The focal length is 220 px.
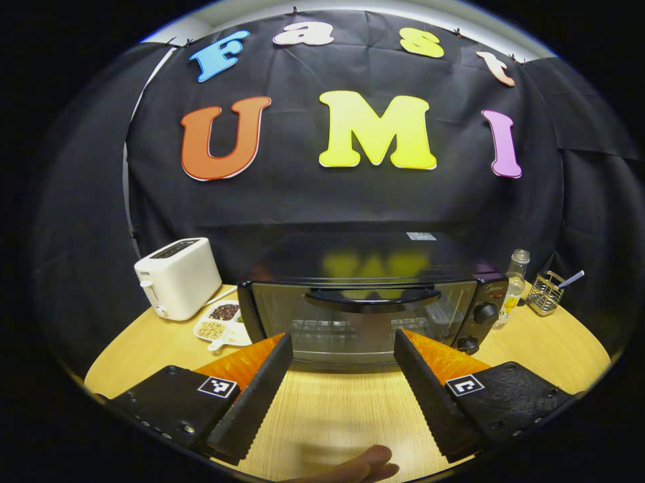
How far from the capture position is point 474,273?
0.205 m

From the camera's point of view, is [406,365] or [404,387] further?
[404,387]

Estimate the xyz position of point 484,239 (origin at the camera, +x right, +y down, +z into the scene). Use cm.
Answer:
(51.5, -0.9, 54.7)

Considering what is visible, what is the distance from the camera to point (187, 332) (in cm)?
35.5

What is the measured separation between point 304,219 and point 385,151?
0.303 meters

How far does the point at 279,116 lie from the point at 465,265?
1.966 feet

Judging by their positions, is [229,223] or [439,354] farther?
[229,223]

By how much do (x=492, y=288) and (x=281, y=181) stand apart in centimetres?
53.2

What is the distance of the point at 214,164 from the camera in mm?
534

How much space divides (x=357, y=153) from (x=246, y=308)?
49.2cm

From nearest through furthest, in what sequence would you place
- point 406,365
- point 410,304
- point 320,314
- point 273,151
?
1. point 406,365
2. point 410,304
3. point 320,314
4. point 273,151

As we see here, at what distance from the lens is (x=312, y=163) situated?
1.744 ft

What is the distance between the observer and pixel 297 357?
0.260m

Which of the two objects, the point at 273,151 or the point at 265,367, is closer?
the point at 265,367

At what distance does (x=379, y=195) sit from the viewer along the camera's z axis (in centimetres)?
54.9

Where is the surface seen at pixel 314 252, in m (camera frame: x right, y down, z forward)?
(-0.012, 0.018, 0.309)

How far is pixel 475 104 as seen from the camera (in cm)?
42.9

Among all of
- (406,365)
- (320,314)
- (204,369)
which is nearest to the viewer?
(204,369)

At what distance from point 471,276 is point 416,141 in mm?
485

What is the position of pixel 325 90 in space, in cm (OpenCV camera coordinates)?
(-0.7, -50.0, 47.8)

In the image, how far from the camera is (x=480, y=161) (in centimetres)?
48.2

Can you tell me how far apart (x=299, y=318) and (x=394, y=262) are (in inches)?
5.45

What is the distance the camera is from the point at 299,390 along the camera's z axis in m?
0.241
